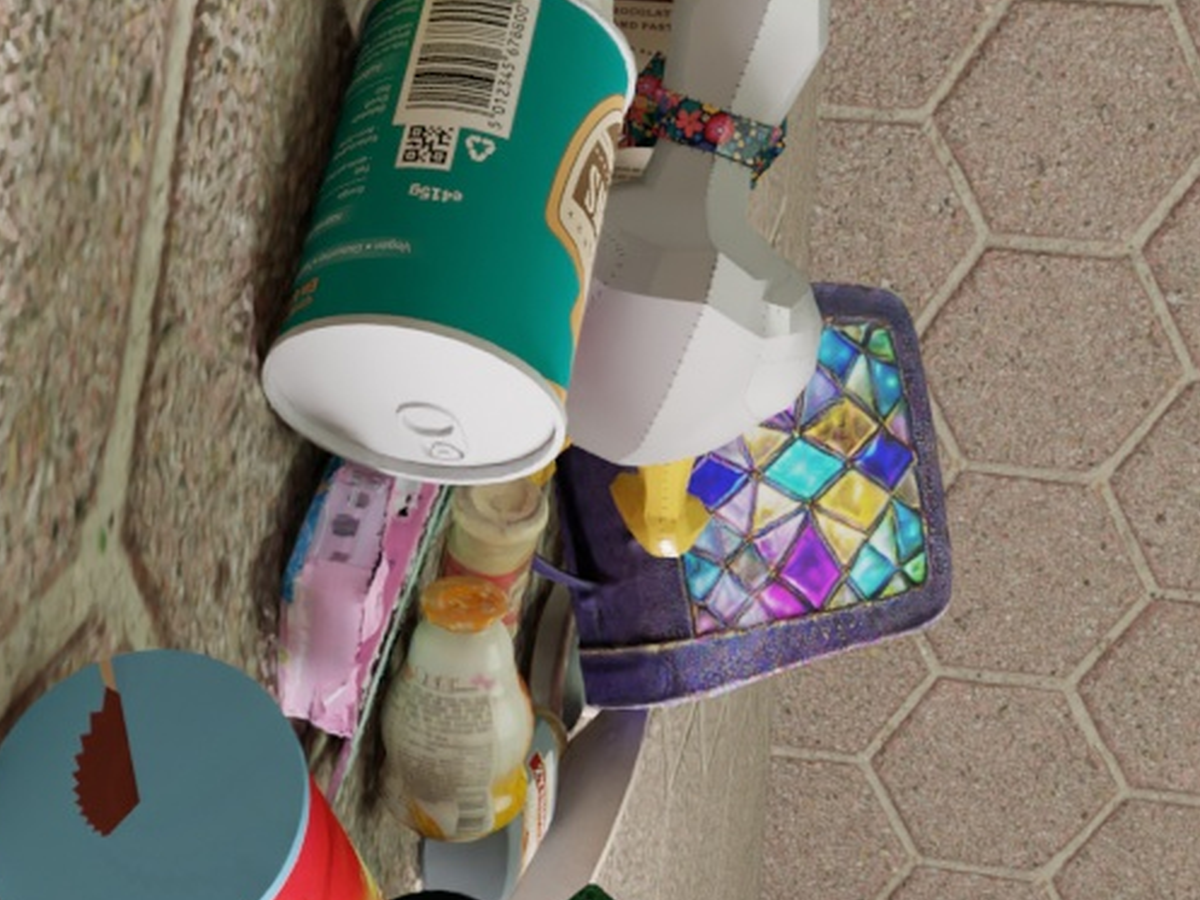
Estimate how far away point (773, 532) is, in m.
1.067
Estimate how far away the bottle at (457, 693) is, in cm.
91.1
